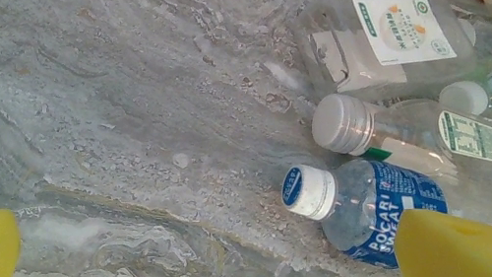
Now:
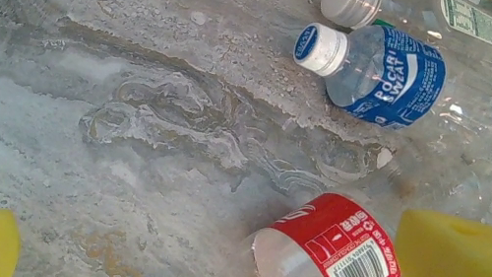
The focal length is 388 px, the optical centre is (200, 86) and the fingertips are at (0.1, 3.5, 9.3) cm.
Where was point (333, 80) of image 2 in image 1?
[326, 220]
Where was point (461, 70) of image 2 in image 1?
[465, 205]
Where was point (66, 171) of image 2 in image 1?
out of view
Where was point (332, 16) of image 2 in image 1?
[323, 144]
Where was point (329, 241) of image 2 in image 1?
out of view
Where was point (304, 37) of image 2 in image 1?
[290, 180]
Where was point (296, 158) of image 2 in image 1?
out of view
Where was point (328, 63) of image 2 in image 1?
[316, 211]
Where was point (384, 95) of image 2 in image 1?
[379, 246]
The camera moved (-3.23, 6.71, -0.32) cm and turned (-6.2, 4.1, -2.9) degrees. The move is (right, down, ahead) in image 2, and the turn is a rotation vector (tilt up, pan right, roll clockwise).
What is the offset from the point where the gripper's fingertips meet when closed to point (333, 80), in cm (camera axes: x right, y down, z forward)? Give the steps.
In image 1: (326, 220)
Lens distortion: small
With the camera's turn undone = (326, 220) rotated by (6.2, -4.1, 2.9) degrees = (287, 178)
Shift in y = 178 − 80 = 98 px
Pixels from centre = 178 − 86 = 92 px
Depth = (focal length × move down − pixels from centre × move ahead) ÷ shift = (388 × 6.71 − 92 × (-0.32)) ÷ 98 = (2603.48 − (-29.44)) ÷ 98 = 2632.92 ÷ 98 = 26.9 cm
Right of the camera = (x − centre x) × depth ÷ focal length = (333 − 200) × 26.9 ÷ 388 = 9.2 cm
Down from the camera = (y − centre y) × depth ÷ focal length = (80 − 86) × 26.9 ÷ 388 = -0.4 cm
From the fingertips = (right, down, depth) − fingertips = (9.2, -0.4, 26.9) − (0.1, 3.5, 9.3) = (9.1, -3.9, 17.6) cm
Is that point where the fingertips would close? no
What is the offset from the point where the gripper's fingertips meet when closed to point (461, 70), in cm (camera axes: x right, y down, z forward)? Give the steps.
In image 1: (465, 205)
Lens distortion: small
With the camera's turn undone = (465, 205) rotated by (6.2, -4.1, 2.9) degrees = (415, 168)
Shift in y = 168 − 70 = 98 px
Pixels from centre = 168 − 86 = 82 px
Depth = (focal length × move down − pixels from centre × move ahead) ÷ shift = (388 × 6.71 − 82 × (-0.32)) ÷ 98 = (2603.48 − (-26.24)) ÷ 98 = 2629.72 ÷ 98 = 26.8 cm
Right of the camera ≈ 18.3 cm
Down from the camera ≈ -1.1 cm
From the fingertips = (right, down, depth) − fingertips = (18.3, -1.1, 26.8) − (0.1, 3.5, 9.3) = (18.2, -4.6, 17.5) cm
Is that point where the fingertips would close? no
